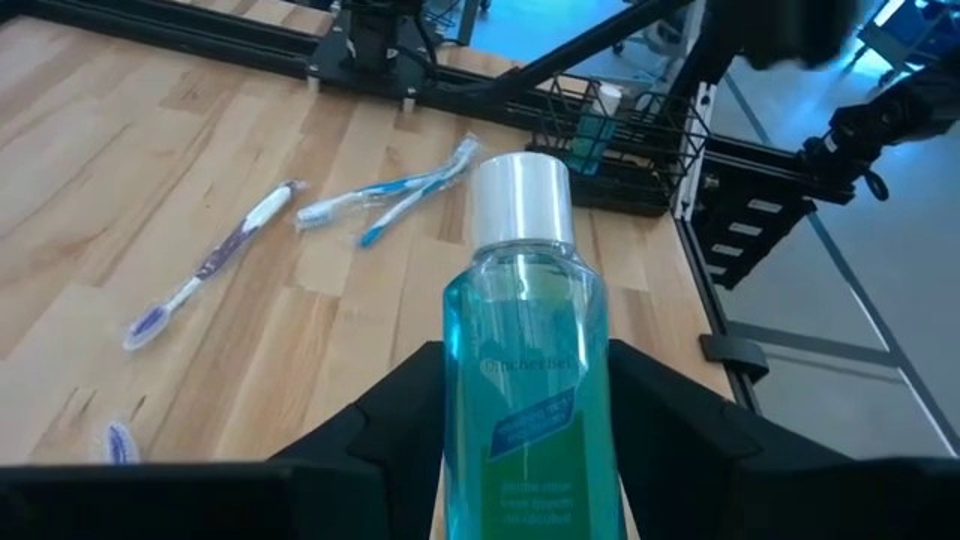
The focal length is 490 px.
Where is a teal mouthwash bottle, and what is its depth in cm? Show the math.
Location: (524, 374)
Opposite edges: (444, 346), (608, 345)
Apparent size = √((608 − 444)² + (346 − 345)²) = 164 px
Real size ≈ 3.3 cm
Distance from the camera = focal length × real size / apparent size = 490 × 3.3 / 164 = 9.9 cm
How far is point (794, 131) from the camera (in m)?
2.891
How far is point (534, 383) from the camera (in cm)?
8.9
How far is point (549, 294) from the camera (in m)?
0.095
